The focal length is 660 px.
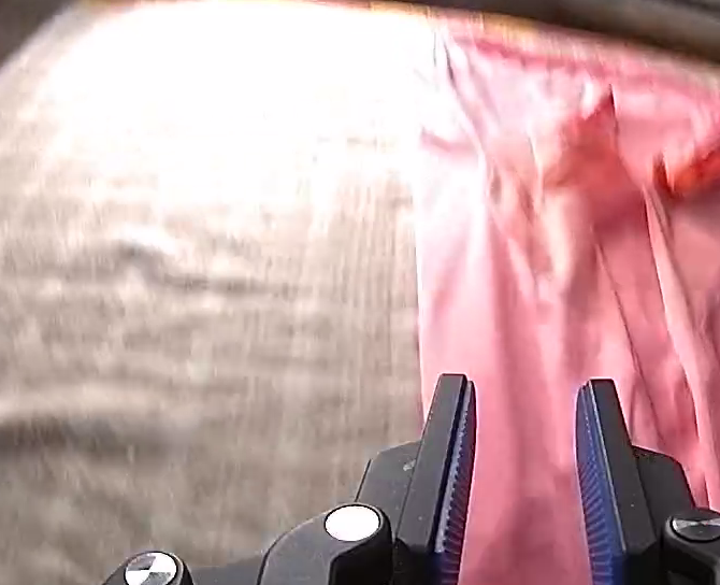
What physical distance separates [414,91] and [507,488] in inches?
11.78

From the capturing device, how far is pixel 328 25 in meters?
0.513

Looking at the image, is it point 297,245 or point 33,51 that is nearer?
point 297,245

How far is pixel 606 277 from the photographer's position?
1.090ft

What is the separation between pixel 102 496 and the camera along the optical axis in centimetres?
25.0

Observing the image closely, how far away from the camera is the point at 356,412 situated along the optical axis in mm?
280

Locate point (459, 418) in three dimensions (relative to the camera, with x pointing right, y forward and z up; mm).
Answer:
(16, 108, -21)

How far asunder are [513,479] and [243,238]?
7.24 inches

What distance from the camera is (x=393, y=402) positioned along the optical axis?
283mm

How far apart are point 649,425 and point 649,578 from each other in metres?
0.218

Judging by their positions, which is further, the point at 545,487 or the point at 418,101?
the point at 418,101

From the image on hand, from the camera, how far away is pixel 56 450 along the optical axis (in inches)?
10.30

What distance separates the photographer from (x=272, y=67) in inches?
18.23

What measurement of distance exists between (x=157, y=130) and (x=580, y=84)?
0.323m

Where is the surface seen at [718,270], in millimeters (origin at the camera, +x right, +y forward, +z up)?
(203, 340, 10)

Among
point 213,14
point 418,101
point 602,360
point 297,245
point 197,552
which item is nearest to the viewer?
point 197,552

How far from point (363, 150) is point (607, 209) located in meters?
0.152

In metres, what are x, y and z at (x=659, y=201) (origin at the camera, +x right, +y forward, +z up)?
(0.182, 0.376, 0.055)

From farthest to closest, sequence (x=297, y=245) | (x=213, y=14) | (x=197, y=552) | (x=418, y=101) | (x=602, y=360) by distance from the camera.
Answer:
1. (x=213, y=14)
2. (x=418, y=101)
3. (x=297, y=245)
4. (x=602, y=360)
5. (x=197, y=552)

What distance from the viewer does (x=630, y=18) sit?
1320 mm

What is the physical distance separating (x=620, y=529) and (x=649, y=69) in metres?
0.551

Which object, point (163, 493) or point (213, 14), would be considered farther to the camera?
point (213, 14)

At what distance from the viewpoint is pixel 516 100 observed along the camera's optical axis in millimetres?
456
